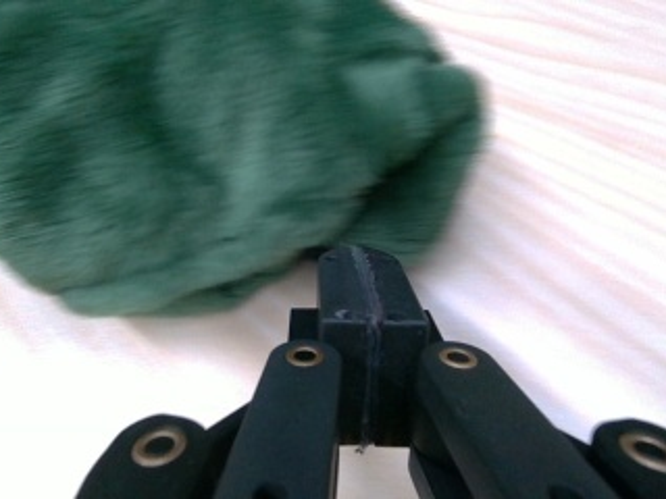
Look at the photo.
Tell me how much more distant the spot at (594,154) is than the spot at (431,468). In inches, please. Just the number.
3.8
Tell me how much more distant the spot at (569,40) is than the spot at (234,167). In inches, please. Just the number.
3.2
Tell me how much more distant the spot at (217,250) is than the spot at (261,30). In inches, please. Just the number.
1.2
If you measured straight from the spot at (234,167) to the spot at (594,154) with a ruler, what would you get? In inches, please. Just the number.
5.1
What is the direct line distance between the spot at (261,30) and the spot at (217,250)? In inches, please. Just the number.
2.2
